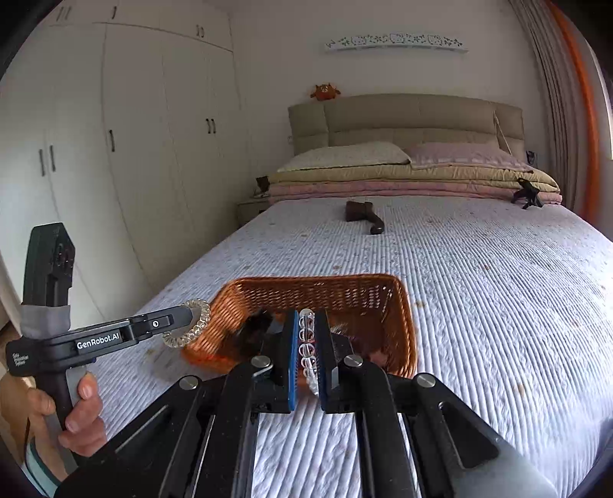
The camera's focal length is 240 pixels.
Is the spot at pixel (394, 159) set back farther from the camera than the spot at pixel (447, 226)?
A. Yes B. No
A.

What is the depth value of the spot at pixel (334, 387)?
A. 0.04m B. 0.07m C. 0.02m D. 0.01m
B.

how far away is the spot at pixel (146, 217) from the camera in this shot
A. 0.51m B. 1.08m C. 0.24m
B.

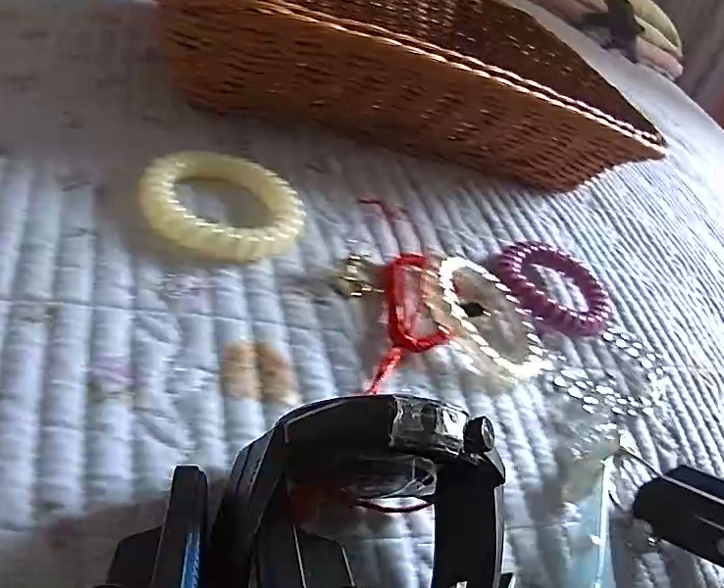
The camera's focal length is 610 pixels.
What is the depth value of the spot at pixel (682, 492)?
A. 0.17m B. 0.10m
A.

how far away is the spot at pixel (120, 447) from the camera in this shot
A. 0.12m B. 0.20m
A.

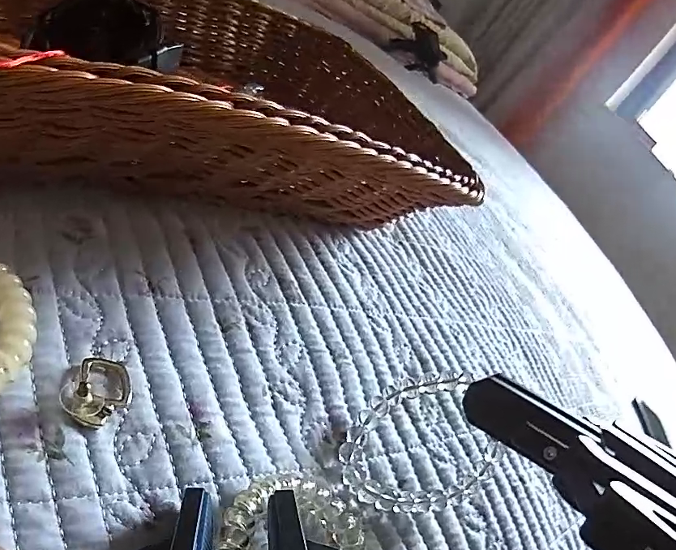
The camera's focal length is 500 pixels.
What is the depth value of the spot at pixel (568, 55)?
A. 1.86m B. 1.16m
A.

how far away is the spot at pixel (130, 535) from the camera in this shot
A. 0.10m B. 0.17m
A.

